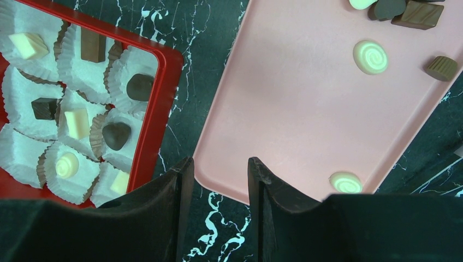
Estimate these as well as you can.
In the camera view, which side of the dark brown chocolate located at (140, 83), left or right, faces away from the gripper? left
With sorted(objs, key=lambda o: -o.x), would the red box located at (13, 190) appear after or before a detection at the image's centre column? after
